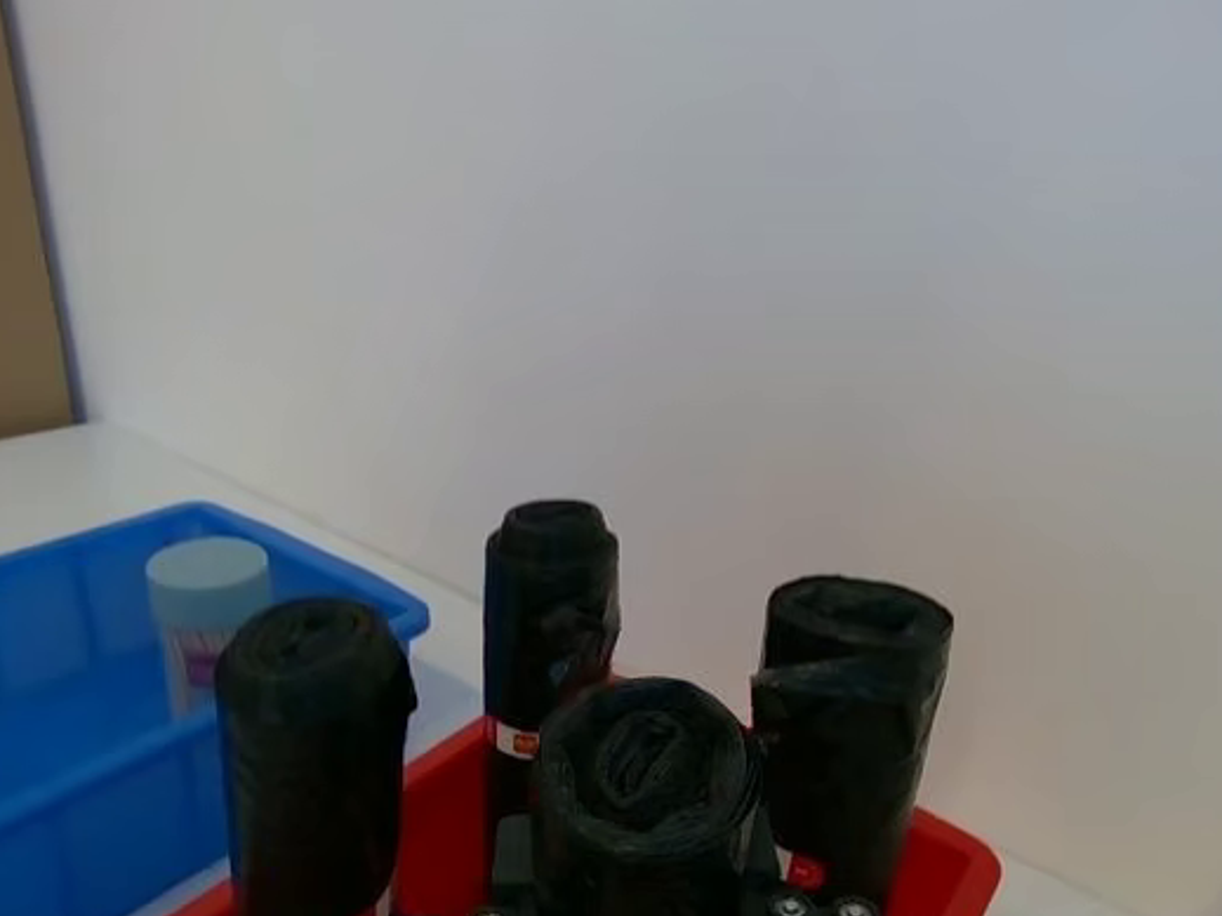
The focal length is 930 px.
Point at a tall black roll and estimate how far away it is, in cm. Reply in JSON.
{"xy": [314, 679], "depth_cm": 19.0}
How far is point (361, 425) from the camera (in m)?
0.572
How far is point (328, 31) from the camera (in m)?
0.482
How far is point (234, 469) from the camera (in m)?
0.674
